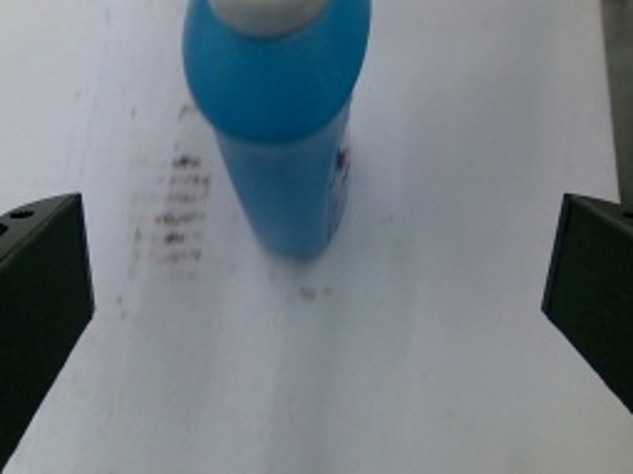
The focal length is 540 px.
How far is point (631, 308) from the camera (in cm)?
8.4
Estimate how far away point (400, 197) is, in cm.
30.0
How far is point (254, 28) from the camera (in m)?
0.127
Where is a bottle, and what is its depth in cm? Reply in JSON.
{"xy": [276, 28], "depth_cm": 12.7}
